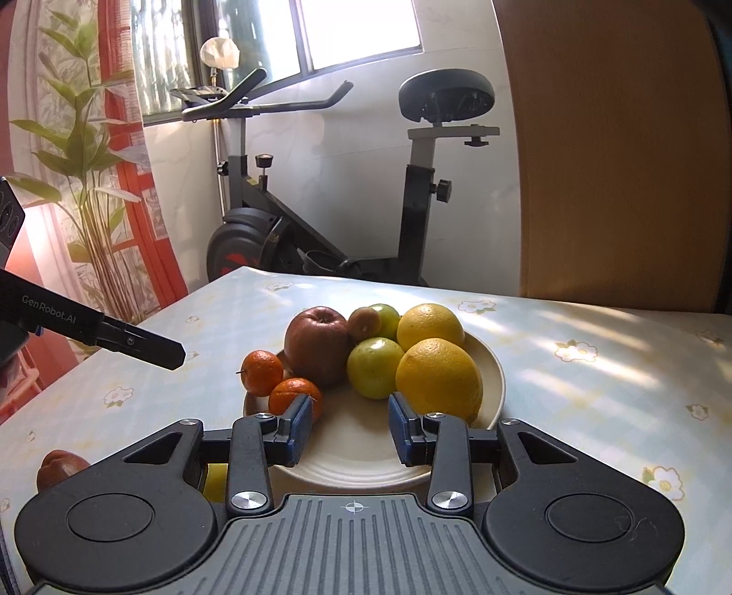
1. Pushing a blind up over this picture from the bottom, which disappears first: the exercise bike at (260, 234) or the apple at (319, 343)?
The apple.
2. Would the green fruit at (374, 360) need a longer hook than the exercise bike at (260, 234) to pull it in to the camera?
No.
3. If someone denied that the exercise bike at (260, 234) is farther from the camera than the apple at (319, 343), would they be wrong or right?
Wrong.
